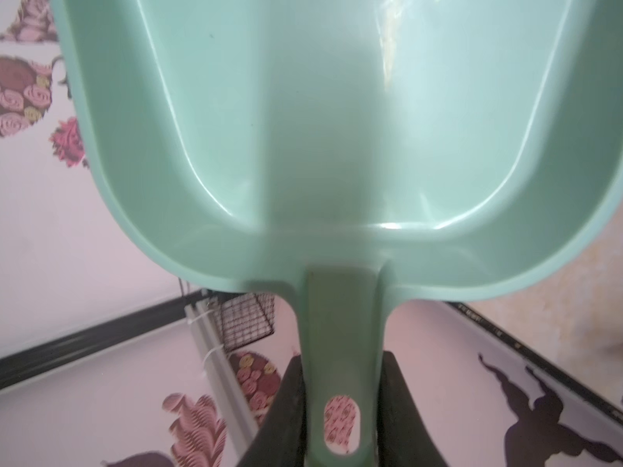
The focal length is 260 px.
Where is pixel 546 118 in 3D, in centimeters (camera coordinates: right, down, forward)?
(8.4, -3.8, 8.3)

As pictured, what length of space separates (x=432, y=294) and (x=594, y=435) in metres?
0.586

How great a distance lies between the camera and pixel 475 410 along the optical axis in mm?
417

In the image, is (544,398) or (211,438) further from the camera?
(544,398)

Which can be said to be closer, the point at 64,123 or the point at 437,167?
the point at 437,167

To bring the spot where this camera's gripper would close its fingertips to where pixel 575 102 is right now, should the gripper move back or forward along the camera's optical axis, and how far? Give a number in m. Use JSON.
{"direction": "back", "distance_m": 0.021}

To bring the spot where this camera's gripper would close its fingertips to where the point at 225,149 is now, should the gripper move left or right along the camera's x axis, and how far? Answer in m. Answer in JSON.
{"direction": "left", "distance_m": 0.044}

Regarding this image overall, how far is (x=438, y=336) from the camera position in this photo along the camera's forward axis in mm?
535

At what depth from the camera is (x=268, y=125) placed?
0.107m

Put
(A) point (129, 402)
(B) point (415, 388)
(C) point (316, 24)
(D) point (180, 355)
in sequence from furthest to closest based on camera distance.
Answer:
(D) point (180, 355) → (B) point (415, 388) → (A) point (129, 402) → (C) point (316, 24)

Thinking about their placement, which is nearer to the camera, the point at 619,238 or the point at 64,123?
the point at 619,238

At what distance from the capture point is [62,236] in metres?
0.420

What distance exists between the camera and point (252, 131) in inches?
4.26

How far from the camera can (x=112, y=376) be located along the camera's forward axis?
44.4 centimetres

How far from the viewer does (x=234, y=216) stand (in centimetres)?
11.6

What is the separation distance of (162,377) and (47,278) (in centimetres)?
21.7

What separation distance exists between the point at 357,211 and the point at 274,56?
6.4 cm

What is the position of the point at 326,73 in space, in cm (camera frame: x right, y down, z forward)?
(0.6, -5.7, 9.6)

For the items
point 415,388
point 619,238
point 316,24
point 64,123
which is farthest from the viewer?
point 415,388

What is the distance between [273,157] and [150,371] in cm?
47.8

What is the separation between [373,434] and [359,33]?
12.2 cm

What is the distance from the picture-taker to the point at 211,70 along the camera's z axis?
0.337 ft

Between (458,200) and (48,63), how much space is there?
1.598 feet

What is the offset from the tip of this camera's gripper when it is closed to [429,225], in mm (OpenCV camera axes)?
(40, -50, 8)

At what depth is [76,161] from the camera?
395 mm

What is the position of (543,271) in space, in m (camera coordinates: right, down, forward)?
(0.066, 0.010, 0.068)

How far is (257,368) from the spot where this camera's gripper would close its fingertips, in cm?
41.5
